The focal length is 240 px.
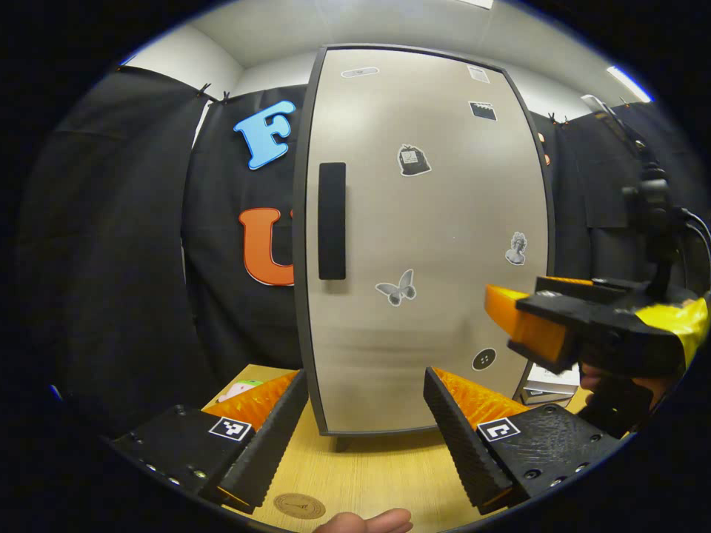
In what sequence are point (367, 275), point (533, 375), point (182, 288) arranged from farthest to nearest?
point (182, 288)
point (533, 375)
point (367, 275)

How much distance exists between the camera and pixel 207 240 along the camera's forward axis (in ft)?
2.427

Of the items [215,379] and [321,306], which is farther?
[215,379]

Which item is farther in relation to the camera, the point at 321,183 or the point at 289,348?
the point at 289,348

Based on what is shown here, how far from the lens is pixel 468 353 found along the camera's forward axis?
0.309 m

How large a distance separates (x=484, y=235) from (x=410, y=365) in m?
0.239

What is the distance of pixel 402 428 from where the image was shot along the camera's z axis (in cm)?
32.2

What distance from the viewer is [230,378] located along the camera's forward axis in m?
0.772

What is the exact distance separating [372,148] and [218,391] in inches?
43.04

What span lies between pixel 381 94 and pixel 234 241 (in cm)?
70.4

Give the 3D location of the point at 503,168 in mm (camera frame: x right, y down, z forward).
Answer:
(226, -175, 279)

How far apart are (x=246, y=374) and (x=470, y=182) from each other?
2.969ft

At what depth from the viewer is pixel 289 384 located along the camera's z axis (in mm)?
123

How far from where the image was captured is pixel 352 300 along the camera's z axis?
29.4cm

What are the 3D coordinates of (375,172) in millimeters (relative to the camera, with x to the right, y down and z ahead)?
(24, -138, 277)

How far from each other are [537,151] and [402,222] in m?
0.313

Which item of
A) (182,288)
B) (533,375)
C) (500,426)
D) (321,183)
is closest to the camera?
(500,426)

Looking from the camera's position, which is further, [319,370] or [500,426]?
[319,370]

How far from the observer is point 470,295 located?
0.979 ft

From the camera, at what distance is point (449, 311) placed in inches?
11.79

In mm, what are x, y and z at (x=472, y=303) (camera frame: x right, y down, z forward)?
(165, 61, 300)

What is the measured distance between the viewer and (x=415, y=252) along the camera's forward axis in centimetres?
28.9

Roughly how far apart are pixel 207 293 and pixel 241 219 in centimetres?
34.0
